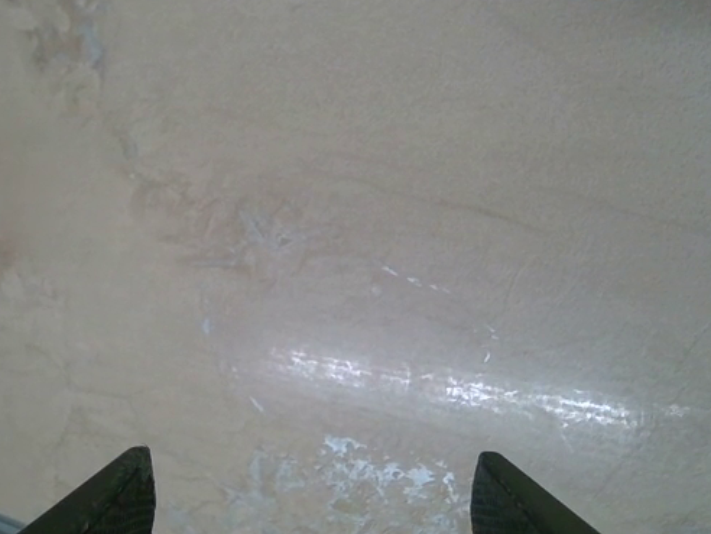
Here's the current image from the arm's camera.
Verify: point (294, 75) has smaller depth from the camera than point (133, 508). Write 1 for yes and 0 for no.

0

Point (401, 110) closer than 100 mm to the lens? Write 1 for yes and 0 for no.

0

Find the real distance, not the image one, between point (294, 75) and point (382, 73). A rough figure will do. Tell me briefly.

In the real scene, point (294, 75) and point (382, 73) are separated by 34 mm, point to point.

